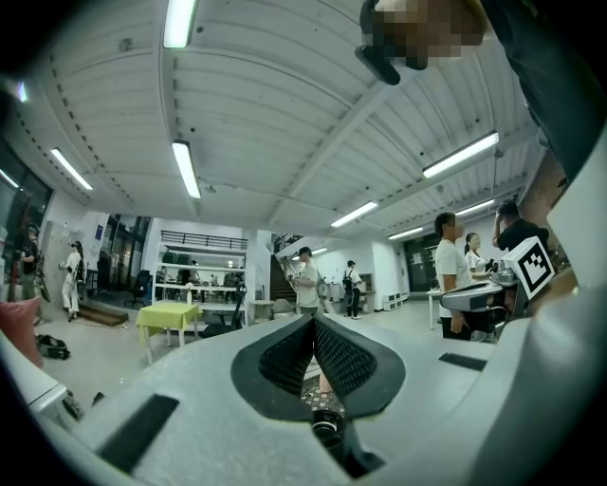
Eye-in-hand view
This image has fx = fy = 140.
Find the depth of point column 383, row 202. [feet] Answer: Maybe 10.0 ft.
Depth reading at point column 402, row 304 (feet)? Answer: Its depth is about 14.8 ft.
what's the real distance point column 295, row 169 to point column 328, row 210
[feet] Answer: Straight line: 4.7 ft.
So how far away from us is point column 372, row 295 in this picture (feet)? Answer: Roughly 14.2 ft from the viewpoint.
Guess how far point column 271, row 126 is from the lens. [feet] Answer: The depth is 4.5 ft.
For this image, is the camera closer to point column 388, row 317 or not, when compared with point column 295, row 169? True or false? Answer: False
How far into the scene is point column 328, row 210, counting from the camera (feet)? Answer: That's 10.9 ft.
